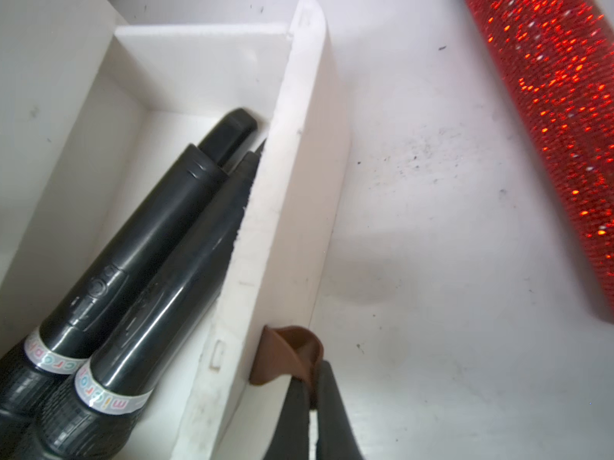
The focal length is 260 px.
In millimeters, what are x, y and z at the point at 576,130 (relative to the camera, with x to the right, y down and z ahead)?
(114, -39, 106)

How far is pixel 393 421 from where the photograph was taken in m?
0.130

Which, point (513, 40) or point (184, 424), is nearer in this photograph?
point (184, 424)

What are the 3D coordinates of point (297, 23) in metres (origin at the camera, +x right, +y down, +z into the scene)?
(-0.003, -0.072, 0.096)

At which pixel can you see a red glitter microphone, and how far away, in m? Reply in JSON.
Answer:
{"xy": [586, 159], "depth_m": 0.104}

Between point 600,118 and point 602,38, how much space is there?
33 millimetres

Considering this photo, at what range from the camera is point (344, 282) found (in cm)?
15.0

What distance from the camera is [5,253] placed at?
0.131 m

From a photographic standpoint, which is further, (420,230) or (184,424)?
(420,230)

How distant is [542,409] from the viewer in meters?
0.114

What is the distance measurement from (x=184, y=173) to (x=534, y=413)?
20.6 centimetres

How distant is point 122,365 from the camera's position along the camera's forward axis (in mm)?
134

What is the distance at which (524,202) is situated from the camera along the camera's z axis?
132mm

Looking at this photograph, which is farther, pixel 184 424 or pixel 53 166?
pixel 53 166

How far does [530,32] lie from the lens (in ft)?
0.385

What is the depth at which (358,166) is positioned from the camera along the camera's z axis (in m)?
0.161

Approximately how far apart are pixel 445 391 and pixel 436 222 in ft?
0.261

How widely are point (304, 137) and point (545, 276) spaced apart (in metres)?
0.132
